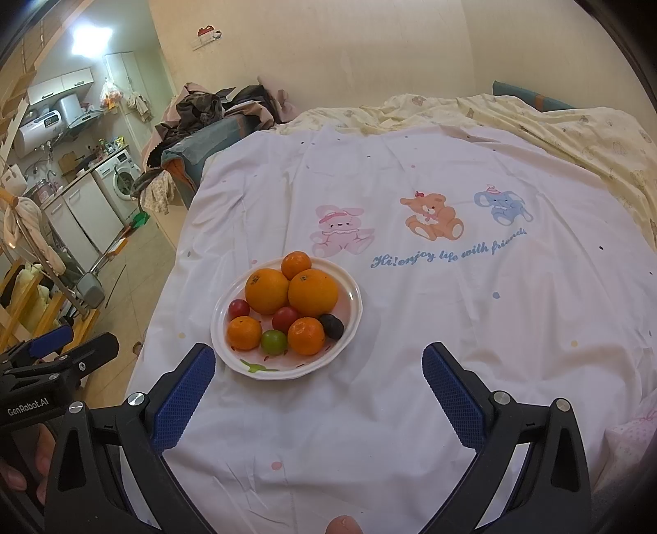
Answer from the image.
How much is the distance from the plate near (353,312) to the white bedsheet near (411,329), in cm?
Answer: 7.2 cm
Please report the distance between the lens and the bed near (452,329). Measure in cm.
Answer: 26.1 cm
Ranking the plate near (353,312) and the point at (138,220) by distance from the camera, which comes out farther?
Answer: The point at (138,220)
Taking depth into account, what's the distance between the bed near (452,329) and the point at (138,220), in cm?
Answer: 284.1 cm
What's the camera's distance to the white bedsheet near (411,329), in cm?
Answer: 27.3 cm
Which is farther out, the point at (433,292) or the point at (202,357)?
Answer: The point at (433,292)
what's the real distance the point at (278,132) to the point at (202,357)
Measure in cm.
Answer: 94.4 cm
